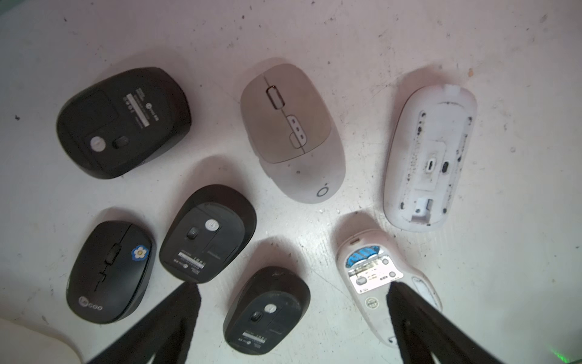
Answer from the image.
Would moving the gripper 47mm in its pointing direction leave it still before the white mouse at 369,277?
yes
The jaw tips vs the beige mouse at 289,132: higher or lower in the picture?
lower
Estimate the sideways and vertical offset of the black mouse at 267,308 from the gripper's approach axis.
21mm left / 85mm down
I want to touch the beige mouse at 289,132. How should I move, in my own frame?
1mm left / 48mm up / 89mm forward
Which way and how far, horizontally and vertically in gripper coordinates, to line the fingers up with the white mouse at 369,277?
67mm right / 63mm down
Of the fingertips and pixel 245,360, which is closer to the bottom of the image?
pixel 245,360
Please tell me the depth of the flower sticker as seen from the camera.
179mm
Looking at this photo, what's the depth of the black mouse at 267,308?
176mm
